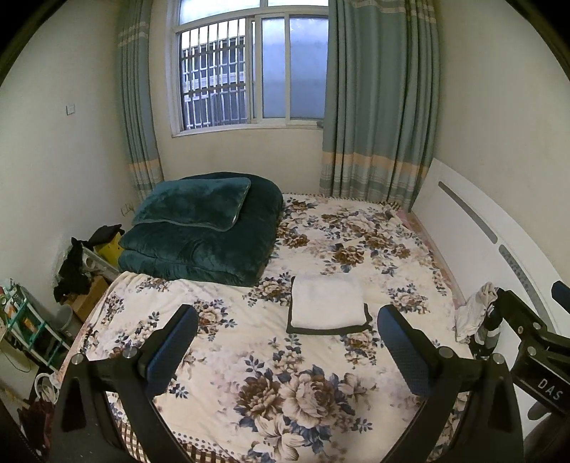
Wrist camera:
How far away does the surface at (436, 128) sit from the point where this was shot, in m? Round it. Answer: ~1.10 m
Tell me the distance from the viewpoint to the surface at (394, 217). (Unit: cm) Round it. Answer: ~124 cm
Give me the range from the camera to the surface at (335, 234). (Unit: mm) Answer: ~1078 mm
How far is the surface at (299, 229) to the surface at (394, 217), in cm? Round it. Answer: ~64 cm
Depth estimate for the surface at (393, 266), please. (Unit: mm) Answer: ~895 mm
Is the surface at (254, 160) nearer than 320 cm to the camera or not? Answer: yes
